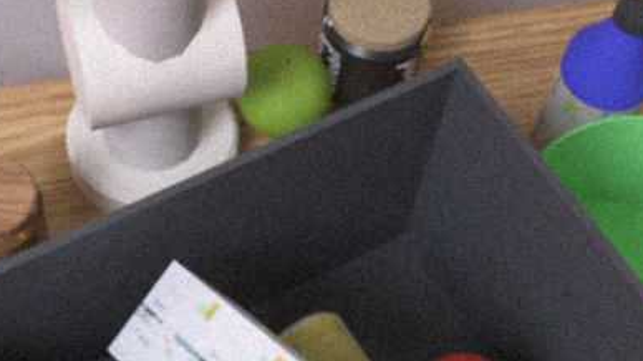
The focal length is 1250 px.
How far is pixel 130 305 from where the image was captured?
836 millimetres

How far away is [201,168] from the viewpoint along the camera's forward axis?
38.61 inches

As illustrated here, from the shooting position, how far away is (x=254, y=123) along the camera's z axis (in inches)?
39.81

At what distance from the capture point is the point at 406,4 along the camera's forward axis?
100.7cm

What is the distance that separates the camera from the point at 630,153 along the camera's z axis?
983 mm

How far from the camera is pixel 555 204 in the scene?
2.576ft

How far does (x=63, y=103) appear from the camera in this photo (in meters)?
1.043

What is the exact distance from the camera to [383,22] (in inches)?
39.17
